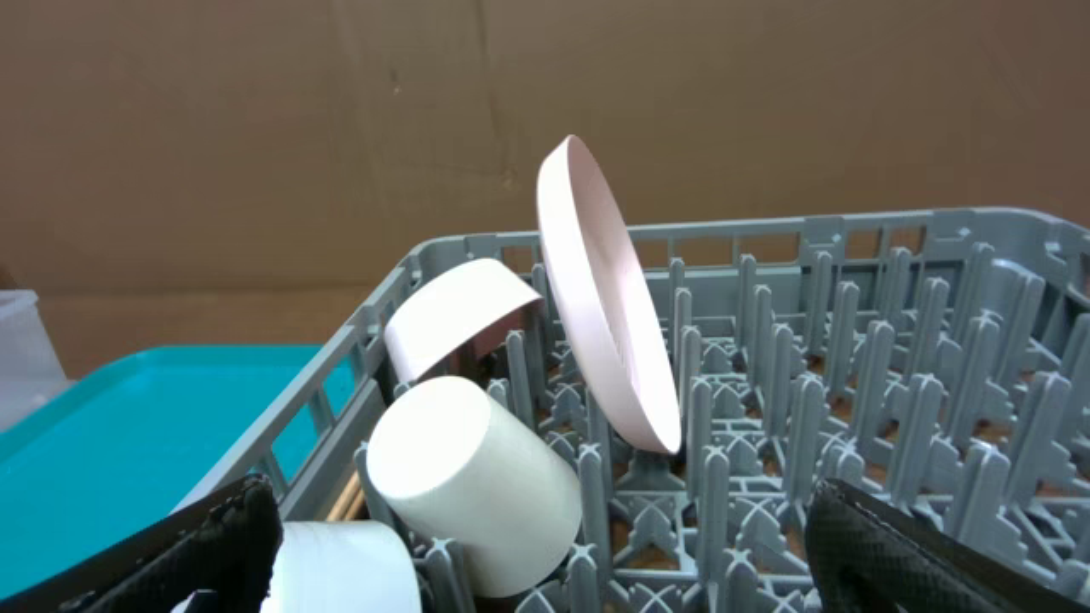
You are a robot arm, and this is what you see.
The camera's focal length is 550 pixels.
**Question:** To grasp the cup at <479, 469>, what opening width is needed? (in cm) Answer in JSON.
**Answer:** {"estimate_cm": 5.9}

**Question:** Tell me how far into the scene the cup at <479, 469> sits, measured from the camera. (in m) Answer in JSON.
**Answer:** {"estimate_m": 0.212}

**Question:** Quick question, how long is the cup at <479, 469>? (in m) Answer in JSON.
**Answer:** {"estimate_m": 0.100}

